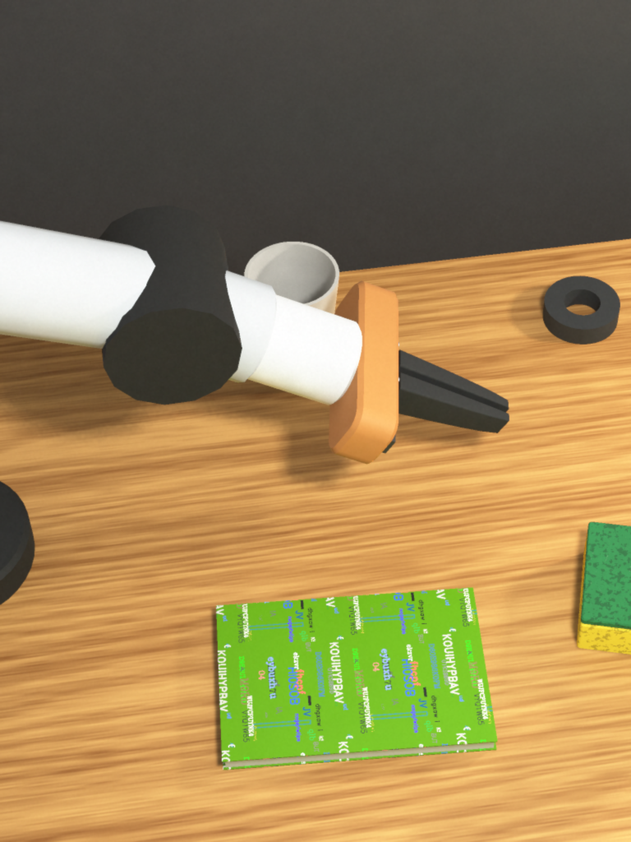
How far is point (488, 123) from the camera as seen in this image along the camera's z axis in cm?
171.3

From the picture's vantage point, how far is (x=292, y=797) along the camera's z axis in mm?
1187

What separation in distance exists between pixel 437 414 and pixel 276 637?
0.208 metres

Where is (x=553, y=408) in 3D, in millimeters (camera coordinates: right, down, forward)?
(201, -11, 1419)

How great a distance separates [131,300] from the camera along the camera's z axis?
1153 mm

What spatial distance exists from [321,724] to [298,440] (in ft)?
0.915

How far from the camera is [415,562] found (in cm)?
131.8

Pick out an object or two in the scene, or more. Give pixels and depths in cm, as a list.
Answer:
- book (352,679): 123.5 cm

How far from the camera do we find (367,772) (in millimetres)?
1198

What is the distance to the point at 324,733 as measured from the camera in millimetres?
1206

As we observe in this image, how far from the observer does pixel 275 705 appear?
4.008 ft

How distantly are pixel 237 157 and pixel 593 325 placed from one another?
1.455 feet

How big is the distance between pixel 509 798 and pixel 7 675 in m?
0.382

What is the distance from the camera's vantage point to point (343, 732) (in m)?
1.206

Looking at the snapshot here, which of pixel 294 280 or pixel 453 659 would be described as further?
pixel 294 280

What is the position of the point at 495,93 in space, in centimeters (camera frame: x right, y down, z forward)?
(18.1, -32.8, 168.5)

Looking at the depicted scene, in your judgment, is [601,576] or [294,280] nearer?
[601,576]

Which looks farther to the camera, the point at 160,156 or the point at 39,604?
the point at 160,156
